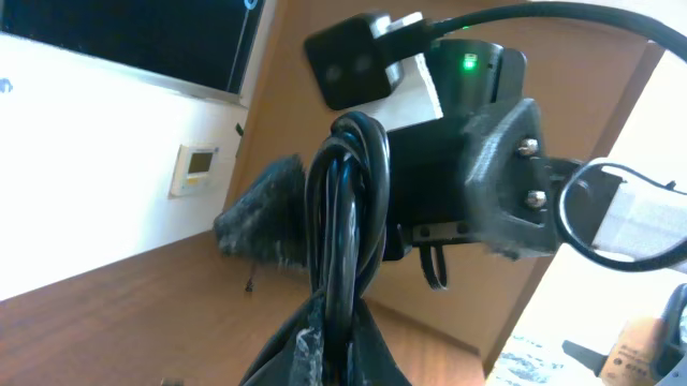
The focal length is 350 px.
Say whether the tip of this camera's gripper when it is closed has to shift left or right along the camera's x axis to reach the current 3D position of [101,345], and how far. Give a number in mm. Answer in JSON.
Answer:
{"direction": "left", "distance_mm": 365}

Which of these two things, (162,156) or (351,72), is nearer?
(351,72)

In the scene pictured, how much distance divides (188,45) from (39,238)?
0.468m

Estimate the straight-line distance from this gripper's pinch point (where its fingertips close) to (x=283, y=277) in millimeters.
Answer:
845

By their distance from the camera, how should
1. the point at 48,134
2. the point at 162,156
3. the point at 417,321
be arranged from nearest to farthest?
the point at 48,134 → the point at 162,156 → the point at 417,321

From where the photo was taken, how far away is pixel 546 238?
14.8 cm

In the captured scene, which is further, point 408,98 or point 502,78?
point 502,78

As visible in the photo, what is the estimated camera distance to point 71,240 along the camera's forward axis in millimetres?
612

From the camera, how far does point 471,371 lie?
30.27 inches

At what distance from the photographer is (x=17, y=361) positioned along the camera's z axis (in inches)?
17.94

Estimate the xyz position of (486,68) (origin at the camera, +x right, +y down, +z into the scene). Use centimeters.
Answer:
(10.0, -8.9, 24.4)

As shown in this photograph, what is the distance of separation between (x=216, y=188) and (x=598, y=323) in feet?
7.512

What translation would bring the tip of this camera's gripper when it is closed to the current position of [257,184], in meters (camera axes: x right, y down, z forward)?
(-0.041, -0.038, 0.073)

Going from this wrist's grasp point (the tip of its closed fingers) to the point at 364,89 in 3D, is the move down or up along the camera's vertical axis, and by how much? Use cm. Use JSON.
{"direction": "up", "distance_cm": 9.3}

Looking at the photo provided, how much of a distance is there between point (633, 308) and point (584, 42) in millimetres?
1971

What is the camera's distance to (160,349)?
55.0 cm

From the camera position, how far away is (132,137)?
0.654 metres

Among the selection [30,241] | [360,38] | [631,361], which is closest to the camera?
[360,38]

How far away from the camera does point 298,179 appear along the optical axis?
0.626ft

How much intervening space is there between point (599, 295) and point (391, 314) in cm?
180.0

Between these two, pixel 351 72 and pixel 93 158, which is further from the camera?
pixel 93 158

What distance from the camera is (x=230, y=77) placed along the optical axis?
0.933m

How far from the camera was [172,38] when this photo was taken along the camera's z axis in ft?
2.324

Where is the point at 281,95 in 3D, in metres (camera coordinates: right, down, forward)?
(-0.171, -0.268, 0.955)

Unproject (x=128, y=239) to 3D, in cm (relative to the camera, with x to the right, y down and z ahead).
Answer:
(-46.0, 9.8, 73.7)

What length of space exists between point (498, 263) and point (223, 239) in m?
0.828

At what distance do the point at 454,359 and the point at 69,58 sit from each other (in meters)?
0.931
